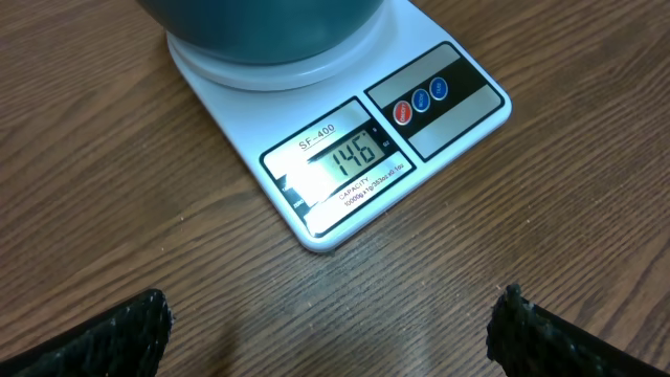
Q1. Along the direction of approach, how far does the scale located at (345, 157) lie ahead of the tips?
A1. 10.4 centimeters

